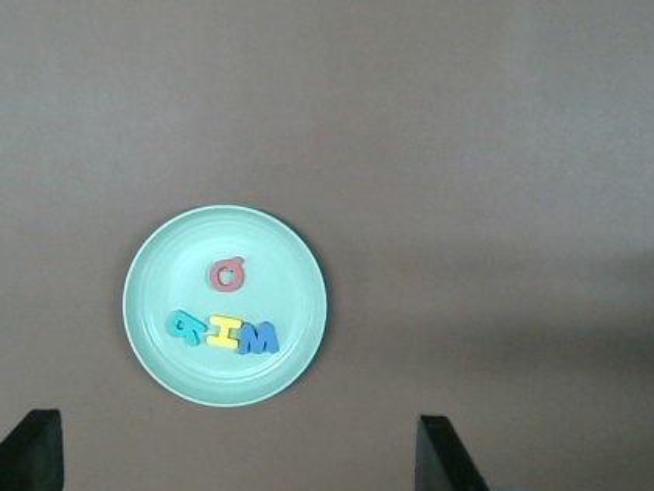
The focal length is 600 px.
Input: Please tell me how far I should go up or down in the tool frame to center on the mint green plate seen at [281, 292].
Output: down 5.2 cm
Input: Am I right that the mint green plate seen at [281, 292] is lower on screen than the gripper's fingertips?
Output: no
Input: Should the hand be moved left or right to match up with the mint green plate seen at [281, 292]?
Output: right
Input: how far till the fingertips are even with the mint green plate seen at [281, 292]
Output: 43.9 cm
